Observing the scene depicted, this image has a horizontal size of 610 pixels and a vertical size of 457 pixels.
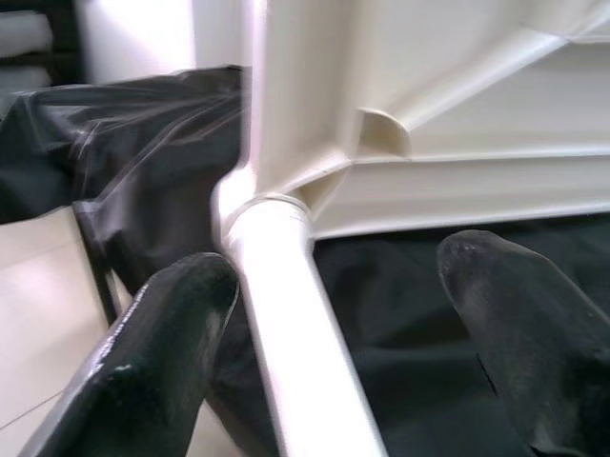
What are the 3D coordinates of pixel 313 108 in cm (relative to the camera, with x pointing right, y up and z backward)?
(0.4, 6.7, -22.3)

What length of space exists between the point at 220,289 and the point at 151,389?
32 millimetres

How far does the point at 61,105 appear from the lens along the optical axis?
0.486 meters

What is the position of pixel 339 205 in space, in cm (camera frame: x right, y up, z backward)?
(2.2, 1.2, -25.4)

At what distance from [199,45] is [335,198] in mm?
1020

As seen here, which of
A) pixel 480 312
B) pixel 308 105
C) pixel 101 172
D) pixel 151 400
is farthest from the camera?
pixel 101 172

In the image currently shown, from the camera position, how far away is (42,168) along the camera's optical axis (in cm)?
44.9

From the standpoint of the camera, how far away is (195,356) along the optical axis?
0.245 ft

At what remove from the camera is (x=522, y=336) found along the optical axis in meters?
0.068

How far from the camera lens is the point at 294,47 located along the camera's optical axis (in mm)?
201

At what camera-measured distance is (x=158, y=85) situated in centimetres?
57.0

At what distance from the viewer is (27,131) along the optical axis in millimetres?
455

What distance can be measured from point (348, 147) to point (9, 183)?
0.424 m

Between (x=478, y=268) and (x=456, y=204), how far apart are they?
0.695ft

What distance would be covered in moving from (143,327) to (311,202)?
0.617ft

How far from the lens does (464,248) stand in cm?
9.2

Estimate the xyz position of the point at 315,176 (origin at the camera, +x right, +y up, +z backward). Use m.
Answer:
(0.006, 0.028, -0.231)

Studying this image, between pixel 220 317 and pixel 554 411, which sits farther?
pixel 220 317

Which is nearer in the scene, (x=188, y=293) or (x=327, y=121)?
(x=188, y=293)

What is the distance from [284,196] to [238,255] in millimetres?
46

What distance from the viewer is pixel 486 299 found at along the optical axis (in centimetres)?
8.0

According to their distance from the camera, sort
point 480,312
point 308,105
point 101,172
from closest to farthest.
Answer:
point 480,312 → point 308,105 → point 101,172
